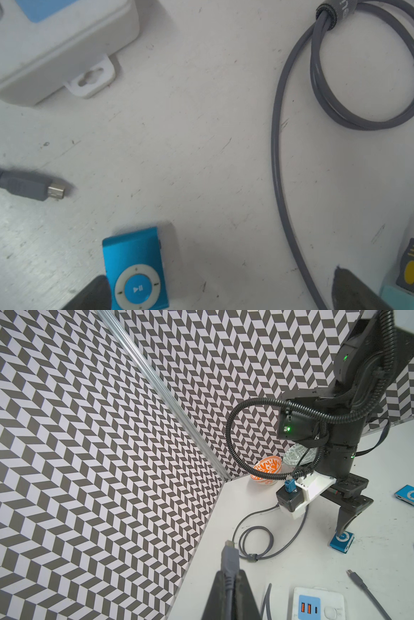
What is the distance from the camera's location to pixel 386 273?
0.182 meters

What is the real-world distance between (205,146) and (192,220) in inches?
1.78

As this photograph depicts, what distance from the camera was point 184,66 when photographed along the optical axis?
0.160 meters

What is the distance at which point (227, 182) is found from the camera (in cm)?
16.0

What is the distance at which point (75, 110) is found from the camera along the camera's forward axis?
0.141 metres

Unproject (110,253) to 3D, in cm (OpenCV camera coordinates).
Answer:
(-5.2, 4.9, 12.9)

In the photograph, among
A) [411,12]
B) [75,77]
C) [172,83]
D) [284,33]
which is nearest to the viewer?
[75,77]

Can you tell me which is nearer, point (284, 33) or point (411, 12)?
point (284, 33)

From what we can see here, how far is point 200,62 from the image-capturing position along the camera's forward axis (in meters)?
0.163

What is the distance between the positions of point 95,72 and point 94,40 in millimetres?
21

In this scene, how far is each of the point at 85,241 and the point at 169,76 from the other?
0.350 ft

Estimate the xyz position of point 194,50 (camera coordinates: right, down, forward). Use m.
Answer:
(-0.009, -0.067, 0.162)

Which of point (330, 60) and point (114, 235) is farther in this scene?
point (330, 60)

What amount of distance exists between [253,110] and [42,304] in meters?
0.166

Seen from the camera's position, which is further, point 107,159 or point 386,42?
point 386,42

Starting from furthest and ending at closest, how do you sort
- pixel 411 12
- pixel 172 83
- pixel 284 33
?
1. pixel 411 12
2. pixel 284 33
3. pixel 172 83

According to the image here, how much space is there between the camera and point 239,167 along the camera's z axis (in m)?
0.163

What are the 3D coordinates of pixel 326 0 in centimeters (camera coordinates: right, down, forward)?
(9.6, -11.7, 19.4)

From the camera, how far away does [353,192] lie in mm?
182

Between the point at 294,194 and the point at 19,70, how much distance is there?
0.175m

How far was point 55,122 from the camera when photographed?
13.8 cm

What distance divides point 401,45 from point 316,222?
16.5 centimetres

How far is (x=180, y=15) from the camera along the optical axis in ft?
0.532
